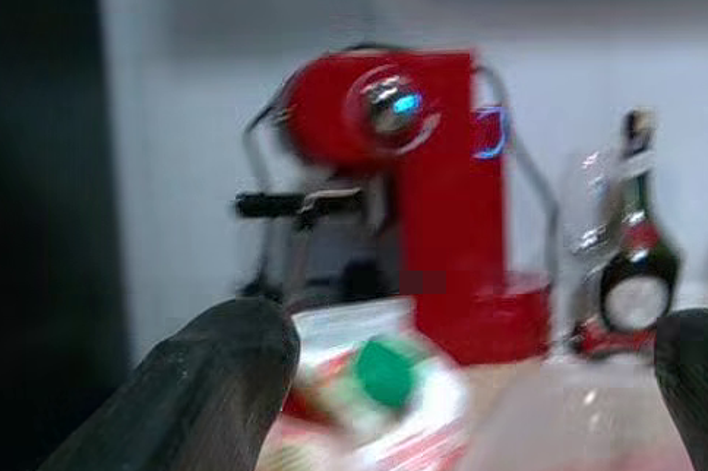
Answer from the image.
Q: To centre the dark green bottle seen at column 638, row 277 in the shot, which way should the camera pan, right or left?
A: right
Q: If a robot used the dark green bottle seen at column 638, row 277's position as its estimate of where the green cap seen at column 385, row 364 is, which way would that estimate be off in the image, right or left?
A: right
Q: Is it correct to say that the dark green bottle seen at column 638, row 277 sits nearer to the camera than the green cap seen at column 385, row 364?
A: no
